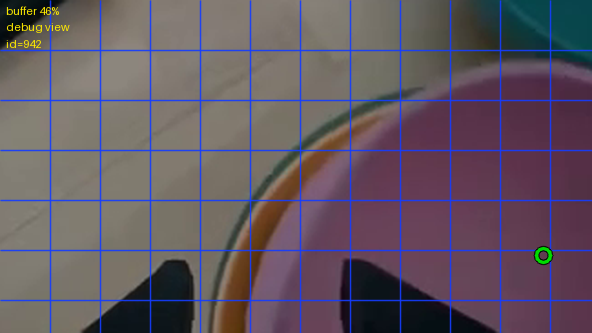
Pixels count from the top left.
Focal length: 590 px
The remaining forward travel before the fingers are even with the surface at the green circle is 7.0 centimetres.
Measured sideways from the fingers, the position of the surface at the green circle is 9.2 centimetres right.
